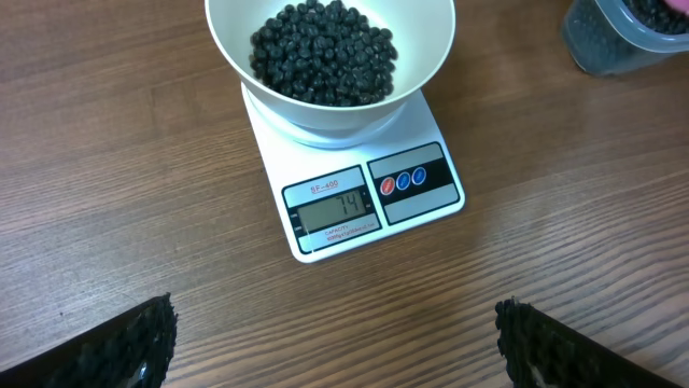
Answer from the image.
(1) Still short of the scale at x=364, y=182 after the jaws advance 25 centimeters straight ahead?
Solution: no
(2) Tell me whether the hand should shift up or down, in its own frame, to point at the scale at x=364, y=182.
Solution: For pointing at the scale at x=364, y=182, the required vertical shift in the gripper frame is down.
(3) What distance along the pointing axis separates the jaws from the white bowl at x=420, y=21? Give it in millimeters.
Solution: The white bowl at x=420, y=21: 240 millimeters.
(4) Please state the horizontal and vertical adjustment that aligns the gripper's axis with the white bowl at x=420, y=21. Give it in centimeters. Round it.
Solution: It's 6 centimeters right and 7 centimeters up in the gripper's frame.
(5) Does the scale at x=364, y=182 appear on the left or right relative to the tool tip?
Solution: It's right for the scale at x=364, y=182.
